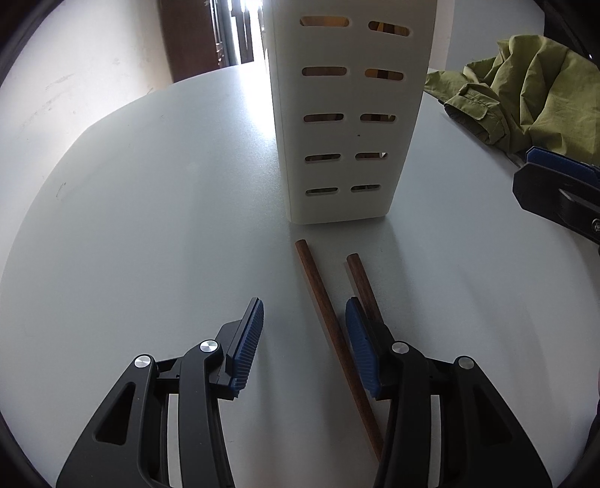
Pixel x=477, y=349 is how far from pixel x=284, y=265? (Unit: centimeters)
Approximately 14.3cm.

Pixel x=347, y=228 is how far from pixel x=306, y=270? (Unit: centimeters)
Approximately 4.5cm.

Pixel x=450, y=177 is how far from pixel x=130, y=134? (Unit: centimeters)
Approximately 52.5cm.

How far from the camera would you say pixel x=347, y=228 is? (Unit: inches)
The depth is 6.5in.

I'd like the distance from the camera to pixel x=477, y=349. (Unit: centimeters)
The depth is 10.8cm.

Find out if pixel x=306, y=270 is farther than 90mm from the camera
yes

